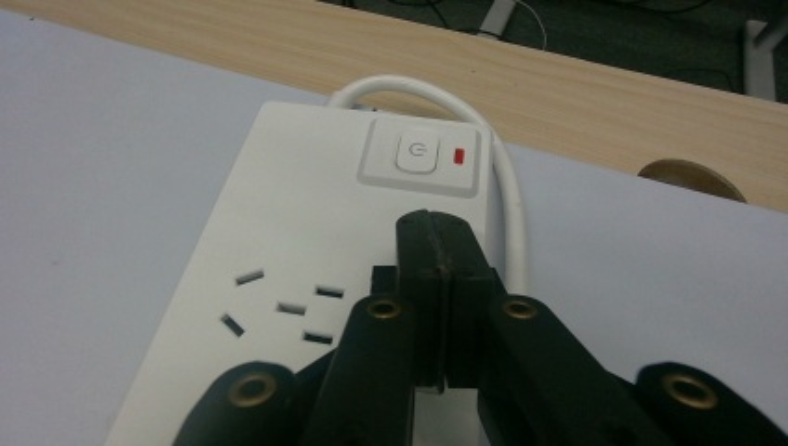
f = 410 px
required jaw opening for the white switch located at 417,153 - 13 millimeters
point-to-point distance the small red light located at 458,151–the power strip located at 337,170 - 40 millimeters
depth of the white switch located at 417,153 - 132 millimeters
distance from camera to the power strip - 132 millimeters
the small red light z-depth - 134 millimeters
